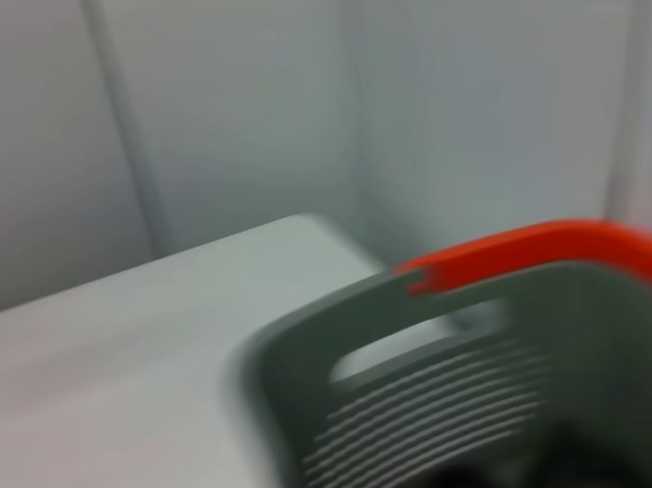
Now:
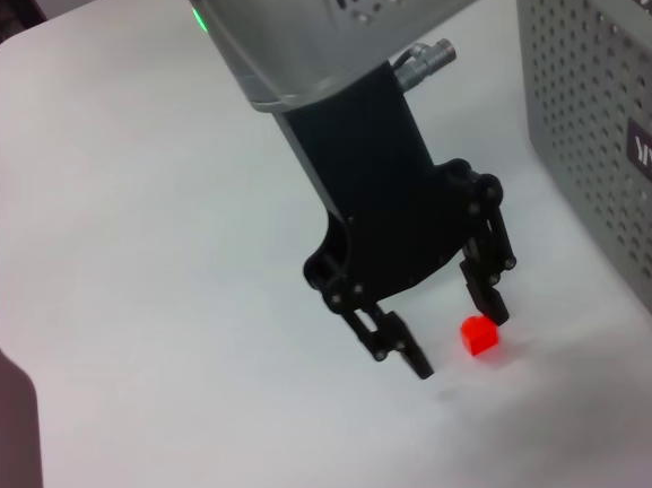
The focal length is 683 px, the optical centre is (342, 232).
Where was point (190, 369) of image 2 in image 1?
out of view
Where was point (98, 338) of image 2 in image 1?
out of view
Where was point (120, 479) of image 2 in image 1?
out of view
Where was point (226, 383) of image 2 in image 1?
out of view
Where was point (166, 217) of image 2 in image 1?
out of view
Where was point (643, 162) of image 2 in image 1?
out of view
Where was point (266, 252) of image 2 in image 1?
out of view
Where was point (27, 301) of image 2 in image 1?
out of view
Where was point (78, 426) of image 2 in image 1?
out of view
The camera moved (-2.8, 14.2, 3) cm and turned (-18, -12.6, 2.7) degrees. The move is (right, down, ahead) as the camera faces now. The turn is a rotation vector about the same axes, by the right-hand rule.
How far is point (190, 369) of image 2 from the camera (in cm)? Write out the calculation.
Same point in image 1: out of view, so can't triangulate
Depth by eye ≈ 38.5 cm
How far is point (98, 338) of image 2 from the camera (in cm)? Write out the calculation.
Same point in image 1: out of view, so can't triangulate
Depth by eye ≈ 41.9 cm
